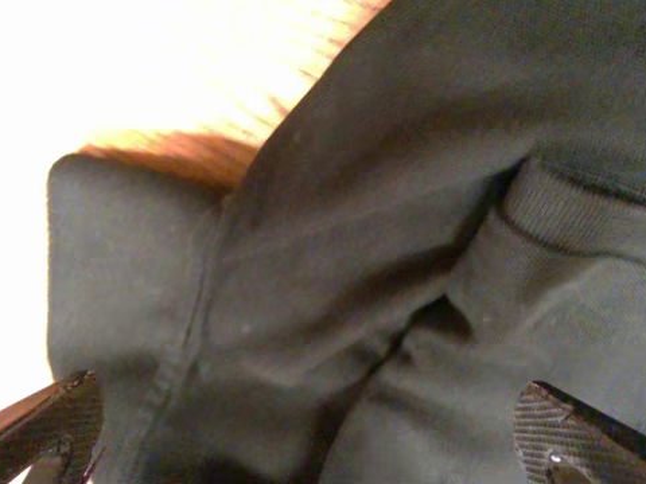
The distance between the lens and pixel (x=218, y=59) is 13.0 cm.
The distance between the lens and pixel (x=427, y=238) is 13.8 cm.
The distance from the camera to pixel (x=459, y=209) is 13.3 cm.
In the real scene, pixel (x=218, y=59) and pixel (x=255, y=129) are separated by 2.3 cm, point to point.
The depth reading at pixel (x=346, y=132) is 13.0 cm.
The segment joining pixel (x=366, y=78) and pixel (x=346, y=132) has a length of 1.6 cm.
